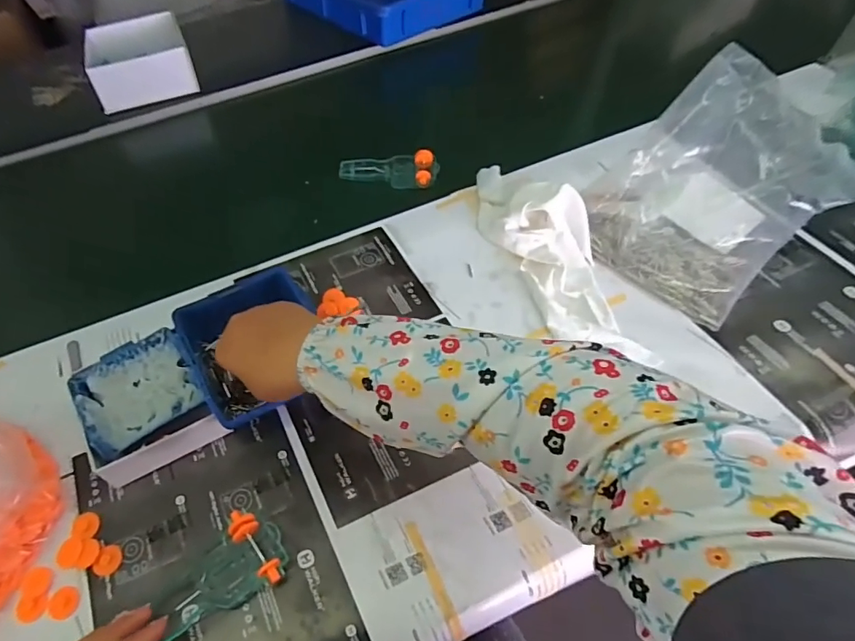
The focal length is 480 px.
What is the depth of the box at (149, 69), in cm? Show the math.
Edge pixels: (86, 74), (188, 49)
Real size ≈ 17.0 cm
Size in pixels = √((188 − 86)² + (74 − 49)²) = 105 px
Distance from the camera = focal length × real size / size in pixels = 480 × 17.0 / 105 = 77.7 cm
